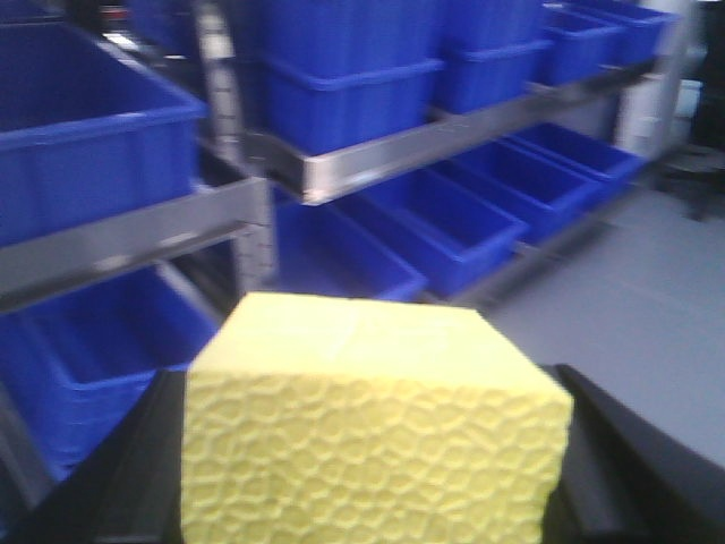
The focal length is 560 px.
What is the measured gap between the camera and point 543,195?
2.168m

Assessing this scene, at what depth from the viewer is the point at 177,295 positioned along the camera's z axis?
1104 millimetres

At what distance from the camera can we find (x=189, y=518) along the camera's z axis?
0.278 ft

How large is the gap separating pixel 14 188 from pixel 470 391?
0.836 meters

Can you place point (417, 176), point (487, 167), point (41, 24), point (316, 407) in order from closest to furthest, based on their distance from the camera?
point (316, 407)
point (41, 24)
point (417, 176)
point (487, 167)

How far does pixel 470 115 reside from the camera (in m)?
1.352

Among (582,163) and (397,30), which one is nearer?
(397,30)

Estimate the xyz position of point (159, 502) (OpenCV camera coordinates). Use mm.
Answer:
(-29, 36, 80)

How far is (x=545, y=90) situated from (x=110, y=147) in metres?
1.188

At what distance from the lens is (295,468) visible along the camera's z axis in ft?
0.277

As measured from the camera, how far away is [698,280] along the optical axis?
87.66 inches

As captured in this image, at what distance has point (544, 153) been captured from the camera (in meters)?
2.208

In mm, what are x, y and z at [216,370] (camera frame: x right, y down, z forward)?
(-21, 17, 81)

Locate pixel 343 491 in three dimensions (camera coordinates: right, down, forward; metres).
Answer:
(-0.003, 0.037, 0.087)

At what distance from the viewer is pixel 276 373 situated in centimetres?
8.1

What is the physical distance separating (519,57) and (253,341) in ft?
4.897

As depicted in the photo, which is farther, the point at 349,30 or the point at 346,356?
the point at 349,30

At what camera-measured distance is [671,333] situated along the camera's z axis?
6.206ft

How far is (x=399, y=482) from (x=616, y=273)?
239.8 cm

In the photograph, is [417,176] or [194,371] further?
[417,176]

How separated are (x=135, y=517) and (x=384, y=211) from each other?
1602 millimetres

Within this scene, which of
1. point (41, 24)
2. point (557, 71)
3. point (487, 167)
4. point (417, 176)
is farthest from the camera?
point (487, 167)

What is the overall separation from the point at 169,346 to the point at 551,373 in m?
1.130
